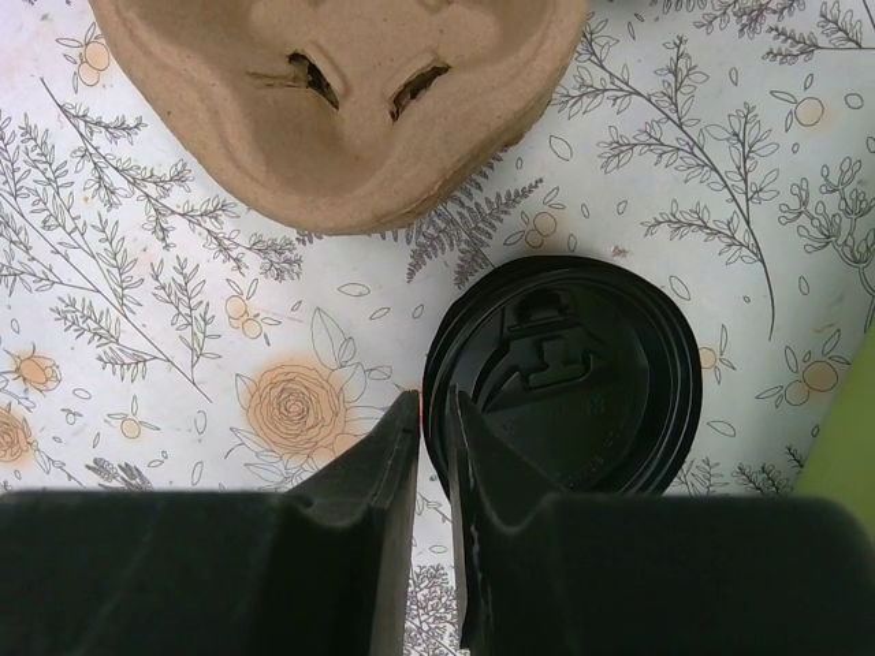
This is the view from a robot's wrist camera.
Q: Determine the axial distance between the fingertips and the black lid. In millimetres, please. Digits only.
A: 24
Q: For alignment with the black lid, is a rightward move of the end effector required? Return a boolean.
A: True
